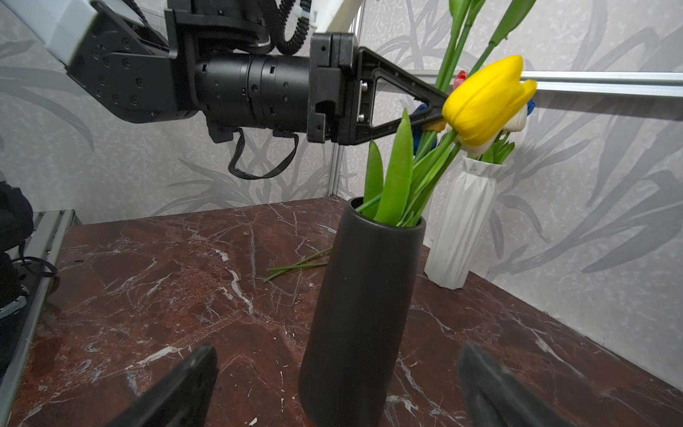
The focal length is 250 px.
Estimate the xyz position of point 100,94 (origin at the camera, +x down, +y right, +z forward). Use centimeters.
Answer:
(-8.5, -18.4, 18.3)

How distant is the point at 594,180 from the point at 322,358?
0.555 metres

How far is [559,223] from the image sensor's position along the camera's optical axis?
0.498 meters

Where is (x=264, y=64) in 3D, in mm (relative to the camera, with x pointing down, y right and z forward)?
(-110, -61, 194)

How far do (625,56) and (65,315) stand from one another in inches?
35.54

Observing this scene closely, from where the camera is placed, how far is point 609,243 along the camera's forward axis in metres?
0.451

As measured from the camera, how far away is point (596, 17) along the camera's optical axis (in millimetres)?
433

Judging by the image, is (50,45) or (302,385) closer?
(50,45)

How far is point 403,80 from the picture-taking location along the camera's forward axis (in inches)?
7.60

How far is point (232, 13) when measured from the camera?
182 millimetres

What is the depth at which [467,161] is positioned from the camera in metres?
0.448

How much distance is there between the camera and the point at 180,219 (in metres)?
0.581

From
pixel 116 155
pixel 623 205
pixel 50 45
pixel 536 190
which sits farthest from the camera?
pixel 116 155

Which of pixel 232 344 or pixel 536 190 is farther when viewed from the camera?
pixel 536 190

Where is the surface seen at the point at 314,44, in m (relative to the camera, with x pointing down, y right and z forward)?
(-0.102, -0.018, 0.159)

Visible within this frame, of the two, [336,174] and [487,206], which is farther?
[336,174]

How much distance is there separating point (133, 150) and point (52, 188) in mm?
167

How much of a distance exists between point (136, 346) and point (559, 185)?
0.732 meters

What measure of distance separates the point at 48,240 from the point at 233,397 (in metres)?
0.473

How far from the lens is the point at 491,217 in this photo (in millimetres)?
589

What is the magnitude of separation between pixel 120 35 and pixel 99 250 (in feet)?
1.405

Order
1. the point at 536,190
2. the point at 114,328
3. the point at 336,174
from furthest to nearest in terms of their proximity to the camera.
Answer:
1. the point at 336,174
2. the point at 536,190
3. the point at 114,328

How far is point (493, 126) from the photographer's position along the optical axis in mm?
165
